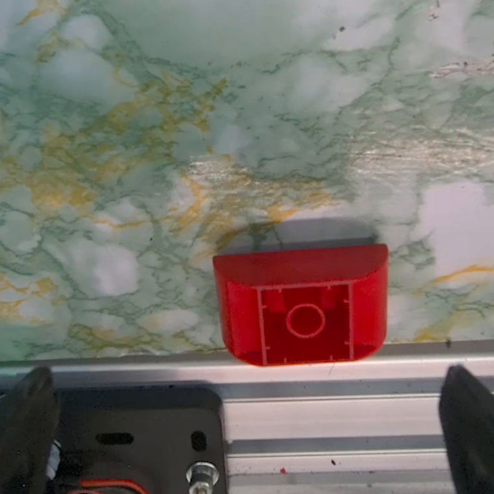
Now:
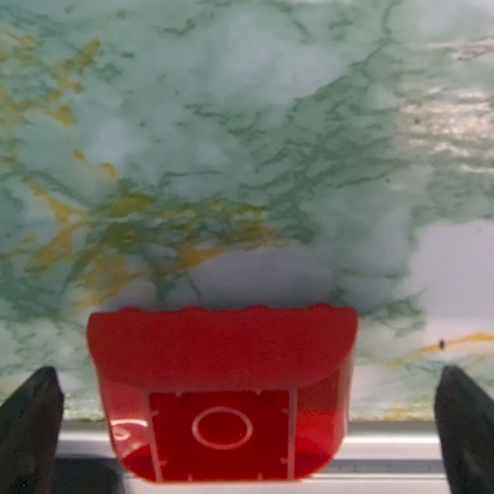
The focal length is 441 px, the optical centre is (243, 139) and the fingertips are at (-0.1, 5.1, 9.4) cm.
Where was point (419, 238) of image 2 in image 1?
[424, 194]
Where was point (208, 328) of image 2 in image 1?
[291, 258]
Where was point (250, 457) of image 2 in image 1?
[324, 343]
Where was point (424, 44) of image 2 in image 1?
[414, 70]
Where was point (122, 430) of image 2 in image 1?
[238, 327]
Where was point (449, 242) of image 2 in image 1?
[444, 196]
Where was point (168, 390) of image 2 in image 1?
[272, 287]
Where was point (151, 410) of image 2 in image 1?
[261, 304]
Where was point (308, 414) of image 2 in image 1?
[360, 307]
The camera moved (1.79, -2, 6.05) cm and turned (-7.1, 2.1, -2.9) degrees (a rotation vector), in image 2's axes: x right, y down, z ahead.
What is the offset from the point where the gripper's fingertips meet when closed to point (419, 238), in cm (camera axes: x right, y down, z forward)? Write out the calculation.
In image 1: (424, 194)
Lens distortion: small
Corrected for the turn = (424, 194) rotated by (7.1, -2.1, 2.9) degrees = (402, 147)
Disparity in y = 147 - 238 = -91 px
Pixels from centre = 147 - 139 = 8 px
Depth = (focal length · move down - pixels from centre · move ahead) / disparity = (441 · (-2) - 8 · 6.05) / (-91) = (-882 - 48.4) / (-91) = -930.4 / (-91) = 10.2 cm
Right of the camera = (x - centre x) · depth / focal length = (419 - 243) · 10.2 / 441 = 4.1 cm
Down from the camera = (y - centre y) · depth / focal length = (238 - 139) · 10.2 / 441 = 2.3 cm
Offset = (right, down, depth) - fingertips = (4.1, 2.3, 10.2) - (-0.1, 5.1, 9.4) = (4.2, -2.8, 0.8) cm
Between the fingers? no
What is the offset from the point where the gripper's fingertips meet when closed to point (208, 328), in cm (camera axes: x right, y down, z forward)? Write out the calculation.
In image 1: (291, 258)
Lens distortion: small
Corrected for the turn = (291, 258) rotated by (7.1, -2.1, 2.9) degrees = (269, 203)
Disparity in y = 203 - 328 = -125 px
Pixels from centre = 203 - 139 = 64 px
Depth = (focal length · move down - pixels from centre · move ahead) / disparity = (441 · (-2) - 64 · 6.05) / (-125) = (-882 - 387.2) / (-125) = -1269.2 / (-125) = 10.2 cm
Right of the camera ≈ -0.8 cm
Down from the camera ≈ 4.1 cm
Offset = (right, down, depth) - fingertips = (-0.8, 4.1, 10.2) - (-0.1, 5.1, 9.4) = (-0.7, -1.0, 0.8) cm
Between the fingers? maybe
